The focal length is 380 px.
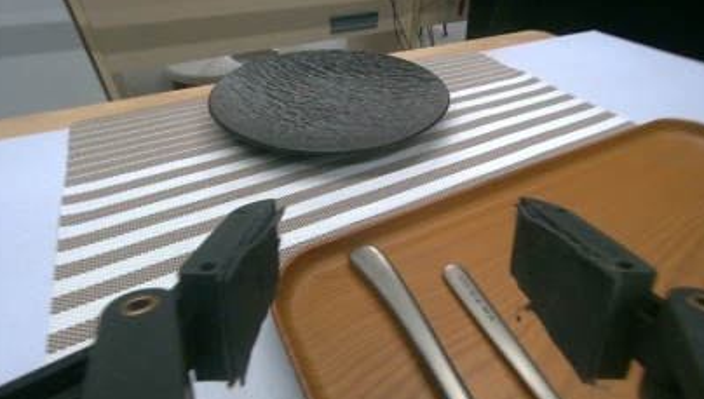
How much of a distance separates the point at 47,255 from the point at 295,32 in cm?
136.5

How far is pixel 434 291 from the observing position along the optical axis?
0.622 ft

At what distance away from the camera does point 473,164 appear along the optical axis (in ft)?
0.930

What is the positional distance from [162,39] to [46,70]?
0.331 meters

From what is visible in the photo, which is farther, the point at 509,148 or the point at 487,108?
the point at 487,108

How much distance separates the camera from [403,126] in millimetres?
293

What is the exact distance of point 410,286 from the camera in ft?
0.631

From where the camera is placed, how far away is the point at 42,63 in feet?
3.539

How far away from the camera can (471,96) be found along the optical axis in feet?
1.236

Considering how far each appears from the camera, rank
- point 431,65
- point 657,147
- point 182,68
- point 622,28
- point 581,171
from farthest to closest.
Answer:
point 182,68, point 622,28, point 431,65, point 657,147, point 581,171

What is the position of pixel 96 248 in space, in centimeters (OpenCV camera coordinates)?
(-14.5, 2.8, 21.6)

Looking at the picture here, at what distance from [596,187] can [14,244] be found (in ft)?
1.206

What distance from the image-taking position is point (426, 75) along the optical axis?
1.193 ft

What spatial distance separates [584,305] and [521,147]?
0.833 ft

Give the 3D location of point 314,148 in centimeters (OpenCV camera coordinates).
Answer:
(-2.6, -3.5, 26.1)

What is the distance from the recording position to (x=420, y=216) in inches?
8.90

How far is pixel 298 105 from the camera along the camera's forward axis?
1.114 feet

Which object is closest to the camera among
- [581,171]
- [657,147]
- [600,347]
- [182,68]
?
[600,347]

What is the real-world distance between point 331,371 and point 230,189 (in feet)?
0.487

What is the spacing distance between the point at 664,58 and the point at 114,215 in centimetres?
63.2

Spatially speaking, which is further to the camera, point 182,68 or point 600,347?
point 182,68

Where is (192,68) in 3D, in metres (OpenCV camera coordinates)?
(-0.730, -0.599, 1.740)

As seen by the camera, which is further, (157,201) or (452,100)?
(452,100)
